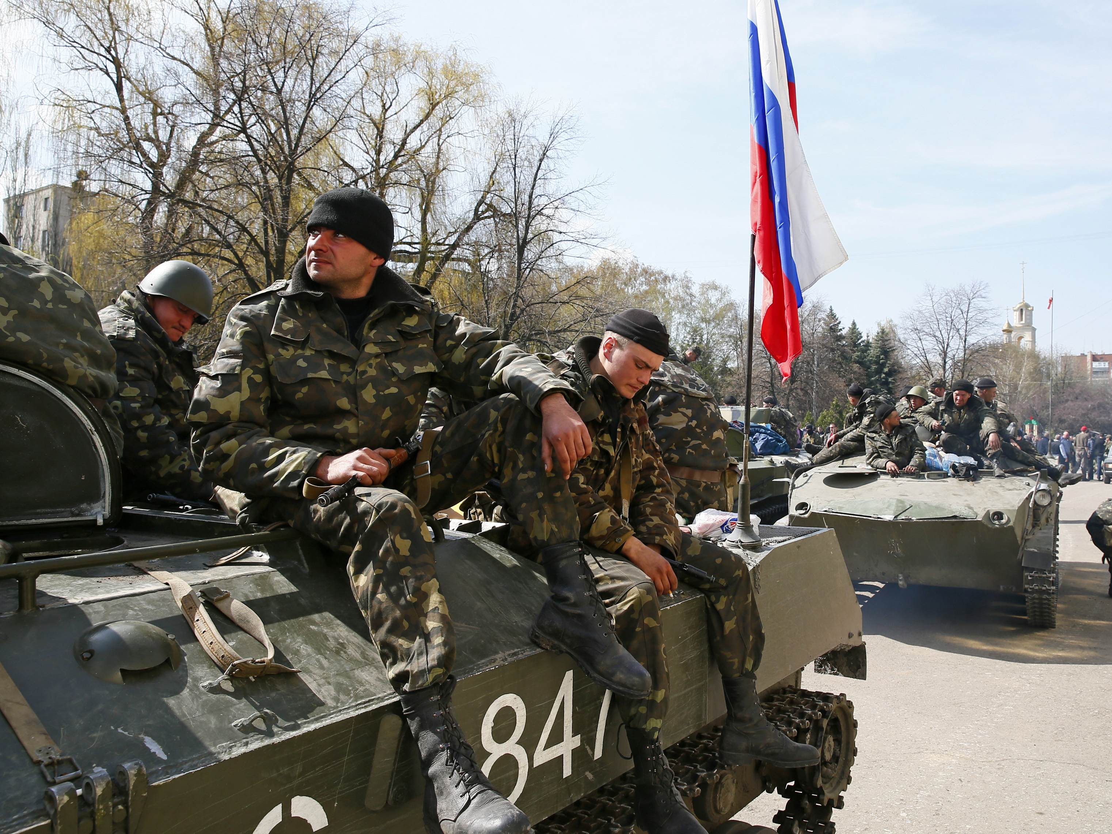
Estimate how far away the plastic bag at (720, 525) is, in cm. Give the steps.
Edge pixels: (687, 526), (758, 530)
Actual span: about 34.2 cm
Span in the image = sqrt((758 - 687)^2 + (530 - 526)^2) = 71 px
Focal length: about 940 px
Distance from the camera = focal length * actual span / span in the image = 940 * 34.2 / 71 = 452.8 cm
